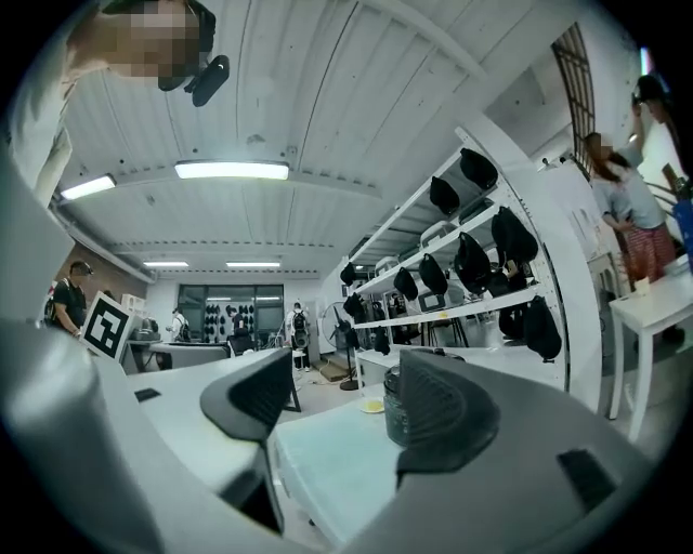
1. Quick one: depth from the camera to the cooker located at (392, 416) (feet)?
Estimated at 1.1ft.
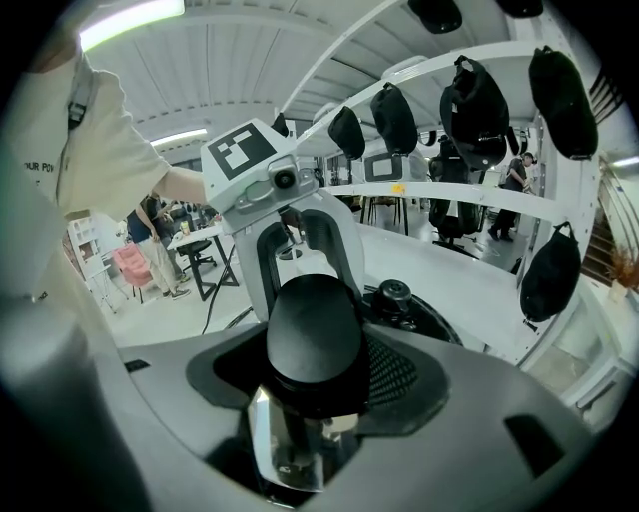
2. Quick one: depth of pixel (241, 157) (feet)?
Estimated at 0.4ft.
